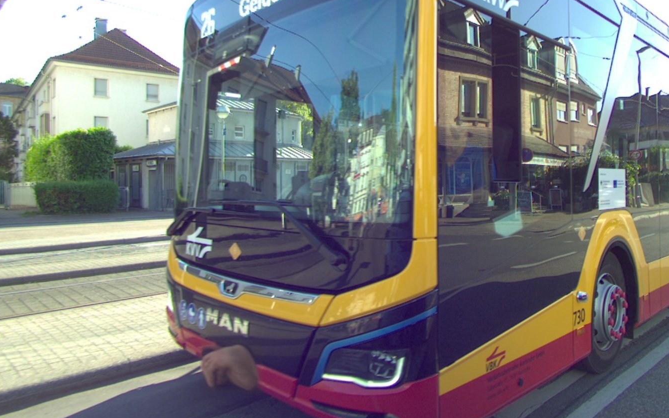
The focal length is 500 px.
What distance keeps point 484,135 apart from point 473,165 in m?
0.42

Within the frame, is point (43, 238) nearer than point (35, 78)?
Yes

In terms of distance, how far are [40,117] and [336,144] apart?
45.9 m

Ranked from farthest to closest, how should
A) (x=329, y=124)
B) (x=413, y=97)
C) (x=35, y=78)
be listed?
(x=35, y=78), (x=329, y=124), (x=413, y=97)

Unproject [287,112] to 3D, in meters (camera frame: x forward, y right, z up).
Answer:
(4.78, -0.46, 0.91)

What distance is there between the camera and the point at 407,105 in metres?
2.32

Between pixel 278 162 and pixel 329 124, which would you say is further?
pixel 278 162

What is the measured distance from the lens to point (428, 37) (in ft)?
7.55

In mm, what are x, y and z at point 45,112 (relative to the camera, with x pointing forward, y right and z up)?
(39319, -23312, 7540)

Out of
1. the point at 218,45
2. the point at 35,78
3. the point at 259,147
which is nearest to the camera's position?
the point at 218,45

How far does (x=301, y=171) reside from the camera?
10.8 ft

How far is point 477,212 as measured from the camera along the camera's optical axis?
10.2 feet

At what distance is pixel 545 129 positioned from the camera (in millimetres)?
7106

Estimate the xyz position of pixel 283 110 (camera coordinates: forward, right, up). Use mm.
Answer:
(4675, -482, 909)

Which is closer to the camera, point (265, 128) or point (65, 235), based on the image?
point (265, 128)

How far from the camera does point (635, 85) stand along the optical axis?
4.31 m

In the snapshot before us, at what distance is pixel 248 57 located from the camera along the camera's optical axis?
3.01m

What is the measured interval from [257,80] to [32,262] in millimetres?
7228

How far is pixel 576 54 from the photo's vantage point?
12.9 ft

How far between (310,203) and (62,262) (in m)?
7.60

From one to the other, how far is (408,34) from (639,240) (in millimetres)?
3132

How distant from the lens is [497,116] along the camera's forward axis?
3.44 meters

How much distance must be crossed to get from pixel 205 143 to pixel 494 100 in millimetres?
2326
